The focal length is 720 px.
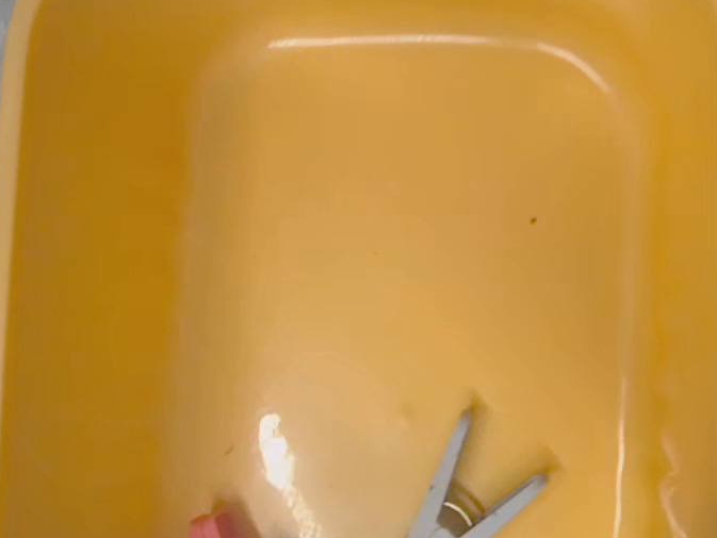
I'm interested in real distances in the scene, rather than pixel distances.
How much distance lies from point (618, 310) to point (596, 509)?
56 millimetres

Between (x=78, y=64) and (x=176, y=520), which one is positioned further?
(x=176, y=520)

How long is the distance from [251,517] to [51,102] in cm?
12.0

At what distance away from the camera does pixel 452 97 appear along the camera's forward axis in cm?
22.5

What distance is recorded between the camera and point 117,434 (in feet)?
0.710

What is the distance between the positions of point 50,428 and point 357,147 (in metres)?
0.110

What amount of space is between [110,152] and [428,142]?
0.088 meters

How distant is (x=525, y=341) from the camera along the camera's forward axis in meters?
0.210

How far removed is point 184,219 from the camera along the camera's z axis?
239 mm

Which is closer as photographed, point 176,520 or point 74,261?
point 74,261

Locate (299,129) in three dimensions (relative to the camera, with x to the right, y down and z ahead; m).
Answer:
(-0.016, -0.040, 0.236)

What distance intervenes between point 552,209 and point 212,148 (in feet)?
0.355

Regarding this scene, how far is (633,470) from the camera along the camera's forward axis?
0.195m

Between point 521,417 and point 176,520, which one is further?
point 176,520

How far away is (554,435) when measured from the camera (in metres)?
0.204

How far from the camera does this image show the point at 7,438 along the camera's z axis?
0.596ft

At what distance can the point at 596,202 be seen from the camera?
8.28 inches

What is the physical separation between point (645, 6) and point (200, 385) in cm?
16.5

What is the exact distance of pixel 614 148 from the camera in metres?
0.211

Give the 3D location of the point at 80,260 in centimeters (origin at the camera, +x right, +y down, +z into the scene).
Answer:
(-6.8, -0.1, 20.5)

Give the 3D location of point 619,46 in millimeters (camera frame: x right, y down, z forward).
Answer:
(77, -61, 203)
